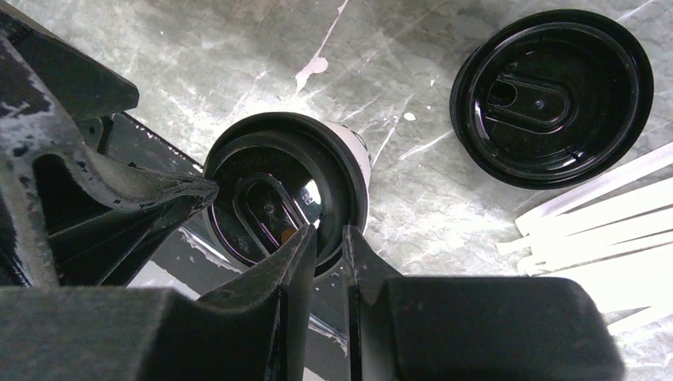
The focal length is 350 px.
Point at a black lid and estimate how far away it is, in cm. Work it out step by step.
Position in the image: (552, 93)
Opposite edges: (504, 29), (605, 169)
Apparent size = √((605 - 504)² + (169 - 29)²) = 173 px
True size ≈ 8.8 cm
Distance = focal length · true size / apparent size = 350 · 8.8 / 173 = 17.8 cm
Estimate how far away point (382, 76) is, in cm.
25.4
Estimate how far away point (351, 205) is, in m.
0.161
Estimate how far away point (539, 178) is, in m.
0.184
